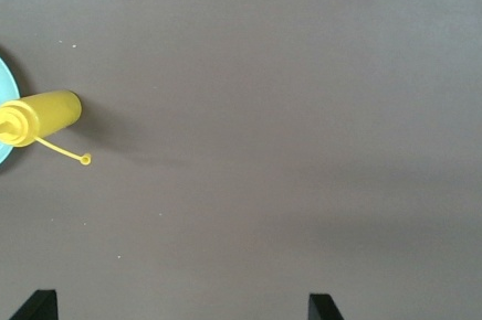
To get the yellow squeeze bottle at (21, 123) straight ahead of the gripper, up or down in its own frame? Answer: Up
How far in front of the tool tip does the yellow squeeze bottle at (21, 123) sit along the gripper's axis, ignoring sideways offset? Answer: Approx. 26.0 centimetres
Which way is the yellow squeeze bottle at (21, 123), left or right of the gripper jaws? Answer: Left
